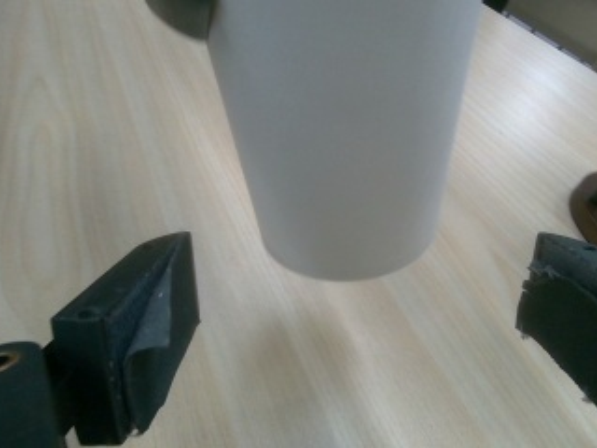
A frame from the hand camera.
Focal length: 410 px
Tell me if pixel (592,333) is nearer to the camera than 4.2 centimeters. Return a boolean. false
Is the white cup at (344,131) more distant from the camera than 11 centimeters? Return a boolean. false
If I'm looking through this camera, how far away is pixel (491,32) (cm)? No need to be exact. about 45 centimeters
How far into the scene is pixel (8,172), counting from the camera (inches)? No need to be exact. about 7 inches
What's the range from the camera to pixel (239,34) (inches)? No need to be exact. about 3 inches
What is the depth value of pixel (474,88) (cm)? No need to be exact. about 34 centimeters
